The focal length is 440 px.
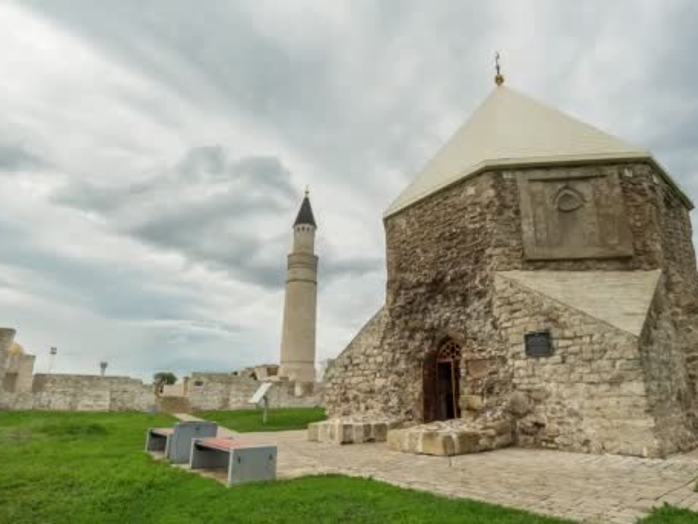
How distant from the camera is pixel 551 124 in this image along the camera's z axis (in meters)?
11.4

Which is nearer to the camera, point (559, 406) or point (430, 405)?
point (559, 406)

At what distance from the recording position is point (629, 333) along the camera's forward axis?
6971 millimetres

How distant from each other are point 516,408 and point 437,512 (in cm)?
525

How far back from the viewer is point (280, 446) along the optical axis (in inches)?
352

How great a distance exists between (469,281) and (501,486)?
5960 millimetres

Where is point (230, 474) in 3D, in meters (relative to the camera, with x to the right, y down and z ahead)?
(-1.35, 2.44, 5.12)

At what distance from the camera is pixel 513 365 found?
8.48 meters

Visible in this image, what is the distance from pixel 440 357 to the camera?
35.2 ft

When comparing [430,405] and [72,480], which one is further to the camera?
[430,405]

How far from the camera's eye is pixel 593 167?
990 cm

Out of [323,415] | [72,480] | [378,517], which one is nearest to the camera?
[378,517]

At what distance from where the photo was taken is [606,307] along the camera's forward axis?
7846 millimetres

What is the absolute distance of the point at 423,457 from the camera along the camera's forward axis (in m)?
7.09

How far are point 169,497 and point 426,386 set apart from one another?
23.0 ft

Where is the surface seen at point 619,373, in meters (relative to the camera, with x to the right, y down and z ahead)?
(4.45, 1.82, 6.90)

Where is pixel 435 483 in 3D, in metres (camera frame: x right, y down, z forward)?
(1.01, 2.54, 4.95)

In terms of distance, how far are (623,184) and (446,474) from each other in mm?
7949

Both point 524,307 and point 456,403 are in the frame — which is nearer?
point 524,307

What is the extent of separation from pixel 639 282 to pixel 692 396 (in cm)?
251

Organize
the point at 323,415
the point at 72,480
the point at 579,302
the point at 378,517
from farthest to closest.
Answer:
the point at 323,415
the point at 579,302
the point at 72,480
the point at 378,517

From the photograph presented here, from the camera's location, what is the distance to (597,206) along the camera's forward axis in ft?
31.7

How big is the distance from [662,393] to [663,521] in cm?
486
